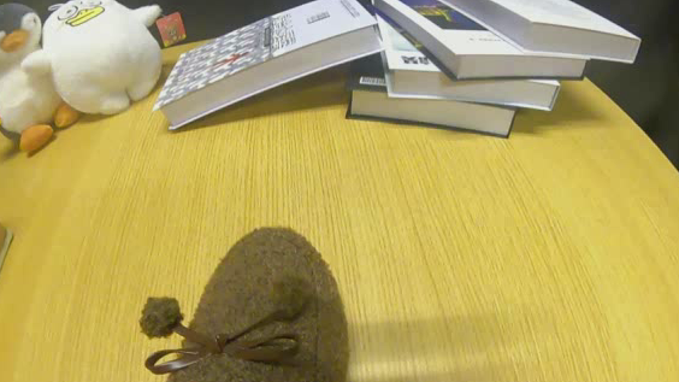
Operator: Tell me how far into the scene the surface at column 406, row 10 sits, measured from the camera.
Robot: About 38.9 cm.
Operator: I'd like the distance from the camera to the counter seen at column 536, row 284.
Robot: About 25.6 cm.
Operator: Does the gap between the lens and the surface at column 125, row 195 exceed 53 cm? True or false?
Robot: False.
